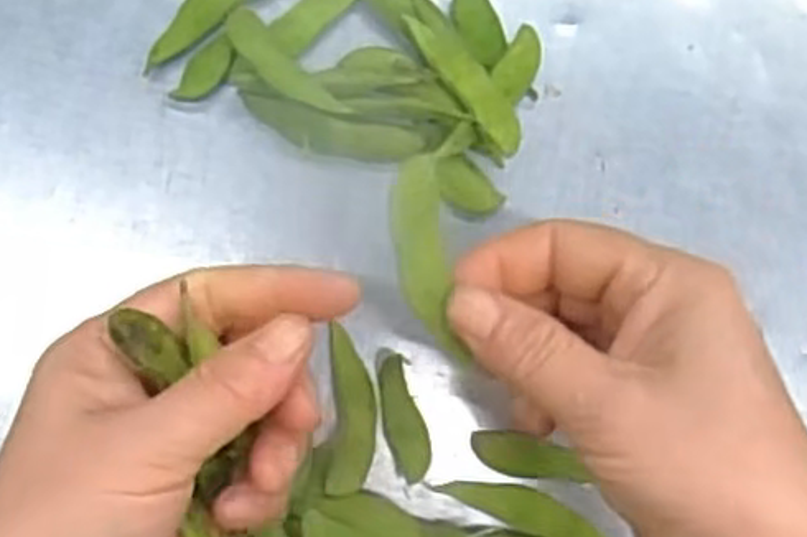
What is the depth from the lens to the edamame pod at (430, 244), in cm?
30.5
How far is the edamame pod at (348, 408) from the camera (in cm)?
37.5
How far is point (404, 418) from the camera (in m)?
0.370
